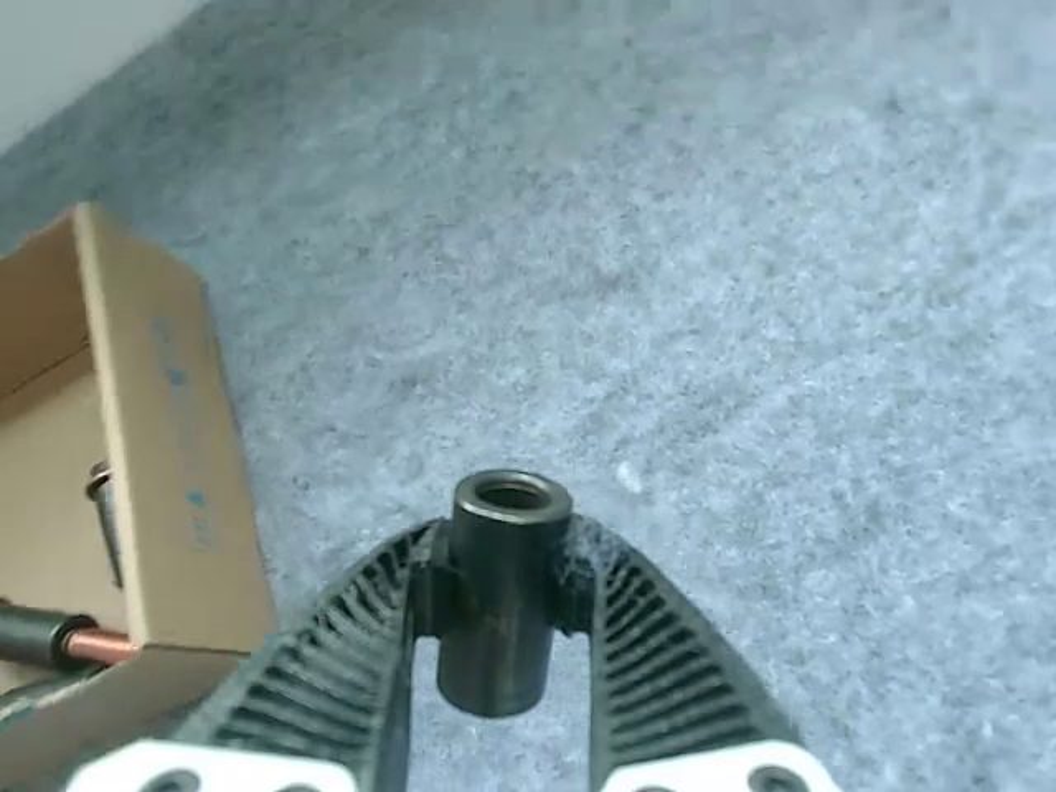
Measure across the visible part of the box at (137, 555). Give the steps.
Actual size ≈ 15.5 cm
Endpoints: (137, 240), (137, 728)
Apparent size = 728 − 240 = 488 px
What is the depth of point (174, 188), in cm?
31.2
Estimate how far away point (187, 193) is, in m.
0.308
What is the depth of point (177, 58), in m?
0.346
